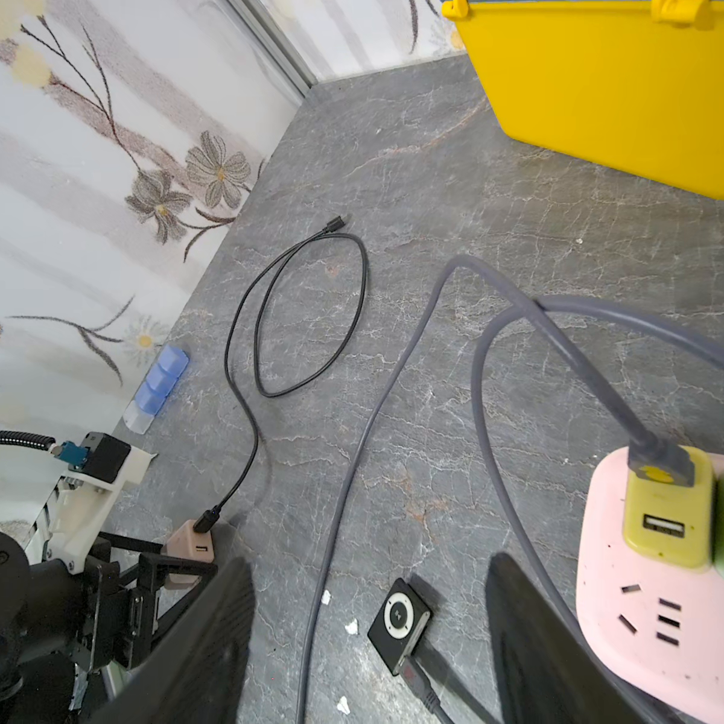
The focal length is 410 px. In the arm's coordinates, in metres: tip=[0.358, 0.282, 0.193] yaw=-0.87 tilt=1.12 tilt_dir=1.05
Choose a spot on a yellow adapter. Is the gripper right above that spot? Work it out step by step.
Yellow adapter: at (668, 511)
Where the gripper would land: (555, 606)
Offset right in the picture ≈ 0.062 m
Offset up in the picture ≈ 0.026 m
Picture right, in the arm's axes = (cos(yaw), sin(yaw)) = (cos(-0.87), sin(-0.87)) = (0.645, -0.764)
Picture up, in the arm's axes = (-sin(yaw), cos(yaw)) = (0.764, 0.645)
Move = offset right * picture right + offset up * picture up = 0.062 * (0.645, -0.764) + 0.026 * (0.764, 0.645) = (0.060, -0.031) m
Target = tip + move = (0.358, 0.282) + (0.060, -0.031) = (0.418, 0.251) m
Distance to move = sqrt(0.060^2 + (-0.031)^2) = 0.068 m
Lined up (within 0.02 m)? 0.068 >= 0.02, so no
